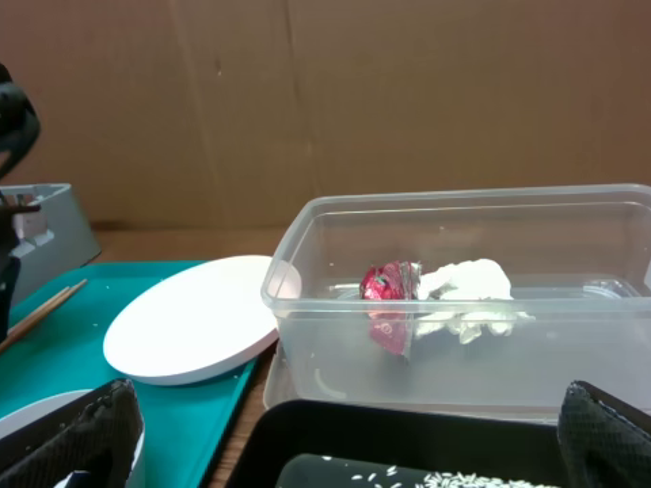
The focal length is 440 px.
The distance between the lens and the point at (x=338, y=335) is 0.288 metres.
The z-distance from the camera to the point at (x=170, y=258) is 0.607 metres.
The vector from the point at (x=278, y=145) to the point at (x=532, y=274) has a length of 0.363 metres.
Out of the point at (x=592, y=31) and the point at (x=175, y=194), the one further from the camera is the point at (x=175, y=194).
